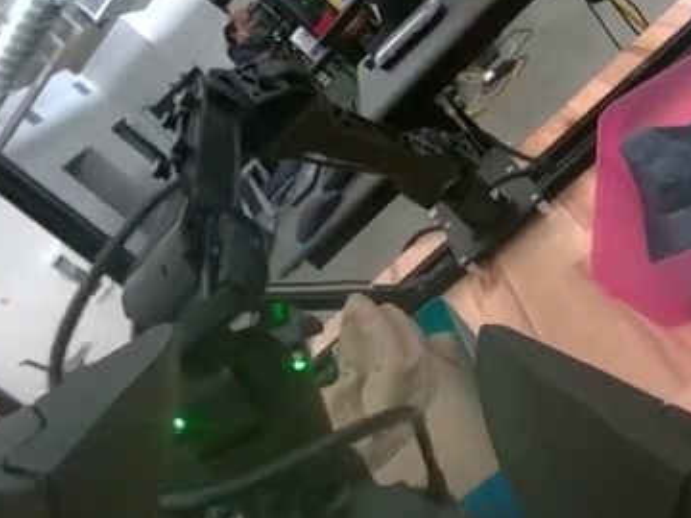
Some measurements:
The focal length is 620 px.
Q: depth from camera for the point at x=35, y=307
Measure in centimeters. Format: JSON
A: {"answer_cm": 445.6}
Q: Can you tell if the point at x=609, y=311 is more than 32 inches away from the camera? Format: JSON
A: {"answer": false}
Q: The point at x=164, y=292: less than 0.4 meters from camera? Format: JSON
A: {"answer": true}
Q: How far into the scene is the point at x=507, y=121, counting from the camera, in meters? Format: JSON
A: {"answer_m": 3.244}
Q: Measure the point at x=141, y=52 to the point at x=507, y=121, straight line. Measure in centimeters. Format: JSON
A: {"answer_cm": 299.1}
